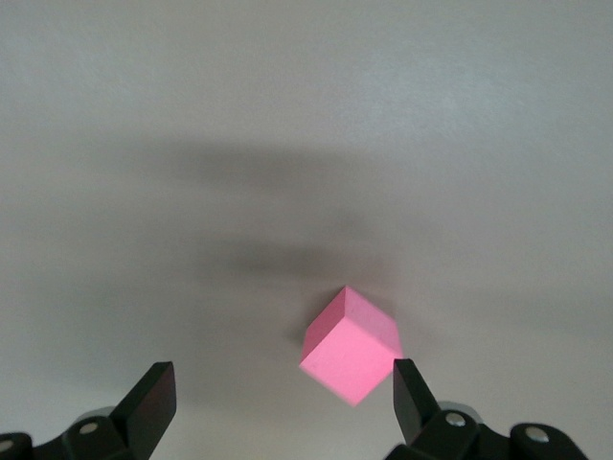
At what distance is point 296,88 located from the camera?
30.0 cm

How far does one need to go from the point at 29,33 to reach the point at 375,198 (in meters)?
0.327

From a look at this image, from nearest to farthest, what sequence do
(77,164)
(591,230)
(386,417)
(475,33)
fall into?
(475,33) < (591,230) < (77,164) < (386,417)

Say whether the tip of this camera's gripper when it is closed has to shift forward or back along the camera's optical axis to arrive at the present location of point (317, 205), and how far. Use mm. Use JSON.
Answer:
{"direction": "forward", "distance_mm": 159}

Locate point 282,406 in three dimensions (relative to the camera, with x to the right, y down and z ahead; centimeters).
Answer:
(-2.8, 18.2, 38.4)

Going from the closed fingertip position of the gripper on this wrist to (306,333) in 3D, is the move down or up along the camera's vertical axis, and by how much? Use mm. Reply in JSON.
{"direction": "down", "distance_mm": 32}

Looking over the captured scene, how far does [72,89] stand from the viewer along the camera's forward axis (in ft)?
1.055

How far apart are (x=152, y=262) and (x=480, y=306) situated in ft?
1.008

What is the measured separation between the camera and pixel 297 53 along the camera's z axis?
11.51 inches

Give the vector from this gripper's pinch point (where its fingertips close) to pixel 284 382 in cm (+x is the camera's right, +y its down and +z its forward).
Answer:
(-1.3, 9.4, 21.2)

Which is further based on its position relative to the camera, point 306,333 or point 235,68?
point 306,333

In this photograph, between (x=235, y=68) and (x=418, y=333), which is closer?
(x=235, y=68)

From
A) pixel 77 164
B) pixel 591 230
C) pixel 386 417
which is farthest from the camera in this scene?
pixel 386 417

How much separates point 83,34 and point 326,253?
0.277m

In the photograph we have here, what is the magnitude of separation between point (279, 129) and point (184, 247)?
14.2cm

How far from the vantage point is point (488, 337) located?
336mm

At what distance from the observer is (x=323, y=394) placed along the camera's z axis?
37.4 centimetres

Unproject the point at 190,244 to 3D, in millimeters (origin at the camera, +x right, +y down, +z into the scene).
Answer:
(-111, 12, 347)

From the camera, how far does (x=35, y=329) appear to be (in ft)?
1.295

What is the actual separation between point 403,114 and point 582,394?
12.01 inches

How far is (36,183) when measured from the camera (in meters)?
0.349

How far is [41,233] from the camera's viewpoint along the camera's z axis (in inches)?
14.28

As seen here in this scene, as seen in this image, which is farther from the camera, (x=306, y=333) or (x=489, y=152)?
(x=306, y=333)

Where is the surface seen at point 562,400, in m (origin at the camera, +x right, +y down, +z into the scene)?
(0.238, 0.158, 0.344)

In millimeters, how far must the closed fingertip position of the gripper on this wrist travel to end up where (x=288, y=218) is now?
180

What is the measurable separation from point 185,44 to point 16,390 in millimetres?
425

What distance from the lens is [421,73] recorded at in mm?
285
